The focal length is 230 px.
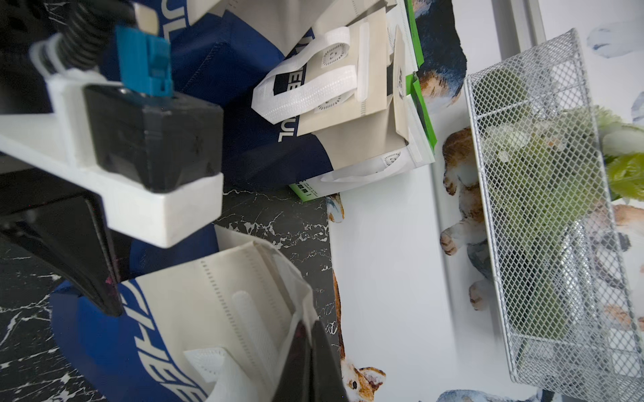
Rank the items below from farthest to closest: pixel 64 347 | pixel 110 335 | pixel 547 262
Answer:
pixel 547 262 → pixel 64 347 → pixel 110 335

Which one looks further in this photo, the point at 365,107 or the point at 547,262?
the point at 547,262

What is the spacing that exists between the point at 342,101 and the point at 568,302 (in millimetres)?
328

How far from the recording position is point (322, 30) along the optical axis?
0.247 metres

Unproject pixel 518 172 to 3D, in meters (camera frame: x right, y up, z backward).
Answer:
(0.256, 0.036, -0.279)

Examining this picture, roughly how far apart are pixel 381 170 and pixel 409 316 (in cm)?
31.2

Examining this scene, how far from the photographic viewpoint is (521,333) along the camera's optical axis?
0.275 m

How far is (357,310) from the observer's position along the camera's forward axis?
0.542 meters

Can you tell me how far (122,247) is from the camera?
0.132 metres

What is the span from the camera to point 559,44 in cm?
26.5

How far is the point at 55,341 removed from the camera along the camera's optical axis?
20.8 cm

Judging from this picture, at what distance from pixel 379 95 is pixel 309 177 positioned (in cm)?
15.1

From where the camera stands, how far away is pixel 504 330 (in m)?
0.285

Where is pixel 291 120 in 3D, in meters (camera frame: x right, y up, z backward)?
(-0.022, 0.081, -0.235)

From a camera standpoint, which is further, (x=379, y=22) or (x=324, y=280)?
(x=324, y=280)

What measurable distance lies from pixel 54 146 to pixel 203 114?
57 millimetres

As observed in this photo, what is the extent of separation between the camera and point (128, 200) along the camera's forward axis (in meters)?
0.073
